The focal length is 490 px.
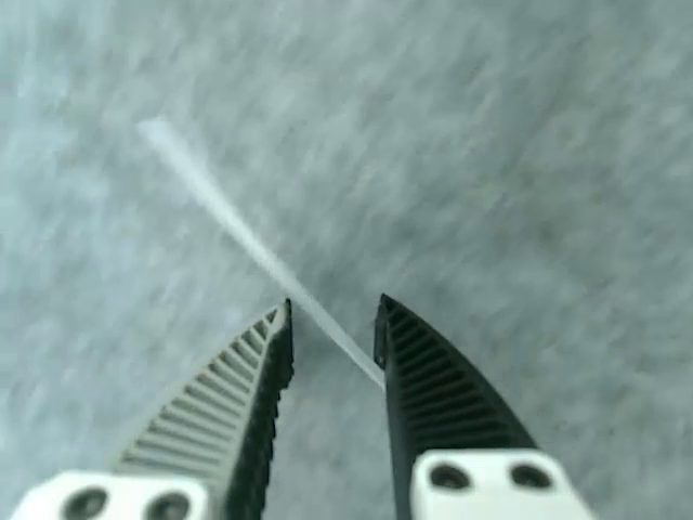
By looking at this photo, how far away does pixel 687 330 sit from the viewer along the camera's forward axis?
13.2 centimetres

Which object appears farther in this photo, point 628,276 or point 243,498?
point 628,276

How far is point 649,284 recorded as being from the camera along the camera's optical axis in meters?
0.130

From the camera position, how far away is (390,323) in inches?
4.66

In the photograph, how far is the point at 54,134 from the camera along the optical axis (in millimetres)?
123

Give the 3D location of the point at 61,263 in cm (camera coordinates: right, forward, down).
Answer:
(-7.4, 12.7, 0.1)

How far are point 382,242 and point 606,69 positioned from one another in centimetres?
7.0

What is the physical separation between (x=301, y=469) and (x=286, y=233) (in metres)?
0.066

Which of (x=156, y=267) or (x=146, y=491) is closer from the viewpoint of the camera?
(x=146, y=491)

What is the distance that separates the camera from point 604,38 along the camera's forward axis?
0.122m

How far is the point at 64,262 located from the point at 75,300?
10 millimetres

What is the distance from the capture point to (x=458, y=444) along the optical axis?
0.283 feet

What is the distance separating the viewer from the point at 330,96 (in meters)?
0.123

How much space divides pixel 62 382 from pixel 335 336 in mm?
75

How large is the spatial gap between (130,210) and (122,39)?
1.65 inches

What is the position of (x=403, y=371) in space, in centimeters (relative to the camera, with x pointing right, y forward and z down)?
(1.3, 10.4, 2.3)

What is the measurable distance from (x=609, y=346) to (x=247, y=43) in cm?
12.3

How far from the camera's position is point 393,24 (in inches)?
4.76

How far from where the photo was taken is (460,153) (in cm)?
12.5

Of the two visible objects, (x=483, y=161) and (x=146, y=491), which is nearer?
(x=146, y=491)

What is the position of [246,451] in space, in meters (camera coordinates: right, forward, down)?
(-0.018, 0.088, 0.034)
